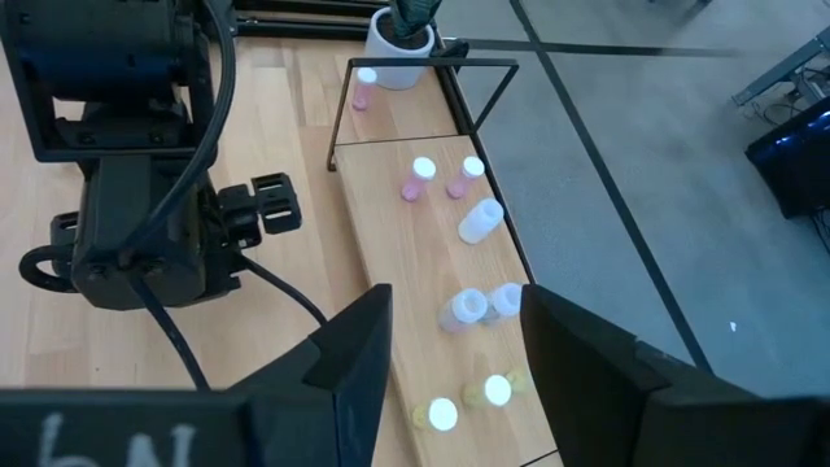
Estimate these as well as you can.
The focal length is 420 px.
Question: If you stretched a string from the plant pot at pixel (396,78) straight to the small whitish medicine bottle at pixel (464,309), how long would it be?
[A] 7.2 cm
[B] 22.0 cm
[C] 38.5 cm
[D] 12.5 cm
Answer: C

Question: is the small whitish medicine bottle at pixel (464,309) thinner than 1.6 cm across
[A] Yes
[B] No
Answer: B

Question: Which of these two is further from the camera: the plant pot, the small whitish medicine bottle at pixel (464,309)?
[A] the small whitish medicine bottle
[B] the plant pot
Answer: B

